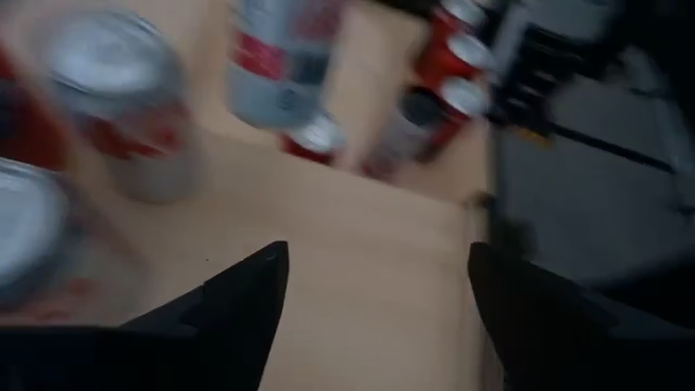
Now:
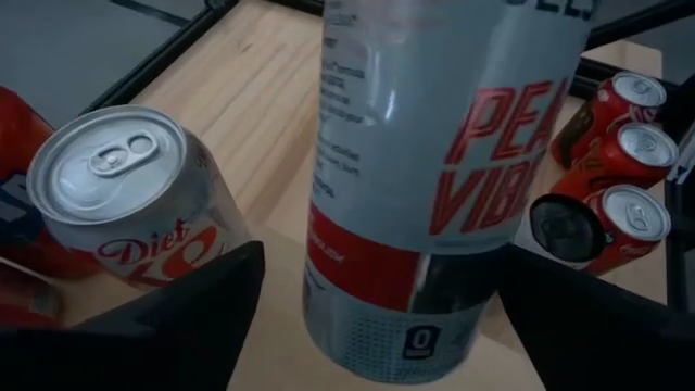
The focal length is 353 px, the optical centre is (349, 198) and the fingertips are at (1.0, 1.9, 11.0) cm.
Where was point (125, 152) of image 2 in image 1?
[122, 46]
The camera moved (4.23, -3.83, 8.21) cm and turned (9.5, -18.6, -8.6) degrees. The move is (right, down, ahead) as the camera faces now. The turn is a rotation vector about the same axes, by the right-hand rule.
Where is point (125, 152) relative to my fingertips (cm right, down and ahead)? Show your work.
In image 1: (122, 46)
Lens distortion: small
Corrected for the turn = (122, 46) rotated by (-9.5, 18.6, 8.6) degrees = (283, 107)
Parallax in x = 283 - 125 = 158 px
Pixels from centre = 283 - 349 = -66 px
Depth = (focal length * move right - pixels from centre * move ahead) / parallax = (353 * 4.23 - (-66) * 8.21) / 158 = (1493.19 - (-541.86)) / 158 = 2035.05 / 158 = 12.9 cm
Right of the camera = (x - centre x) * depth / focal length = (125 - 349) * 12.9 / 353 = -8.2 cm
Down from the camera = (y - centre y) * depth / focal length = (152 - 198) * 12.9 / 353 = -1.7 cm
From the fingertips = (right, down, depth) - fingertips = (-8.2, -1.7, 12.9) - (1.0, 1.9, 11.0) = (-9.2, -3.6, 1.9) cm
Is that point where the fingertips would close? no
